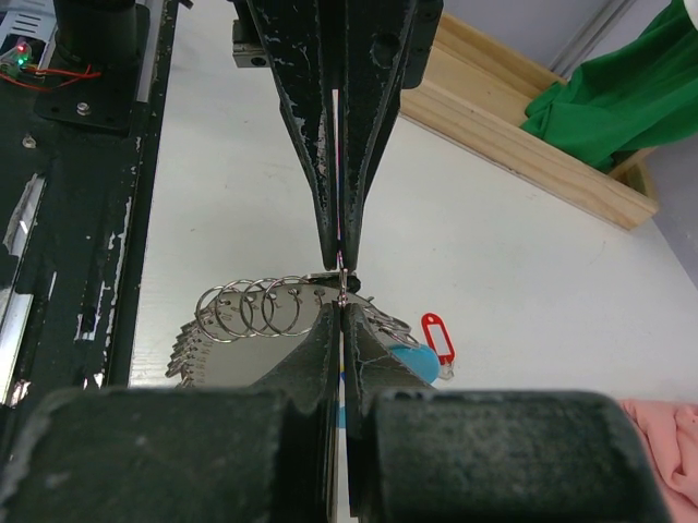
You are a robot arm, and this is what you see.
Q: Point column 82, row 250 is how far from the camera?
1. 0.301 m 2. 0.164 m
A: 1. 0.301 m
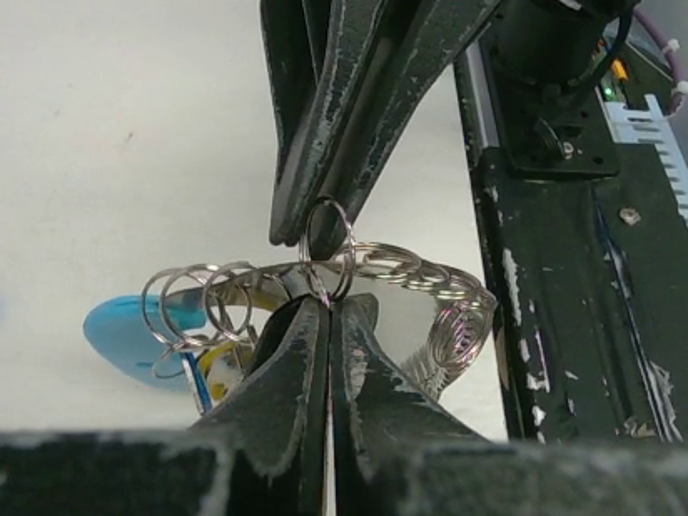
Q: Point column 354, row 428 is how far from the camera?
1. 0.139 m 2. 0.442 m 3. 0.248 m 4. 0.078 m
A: 4. 0.078 m
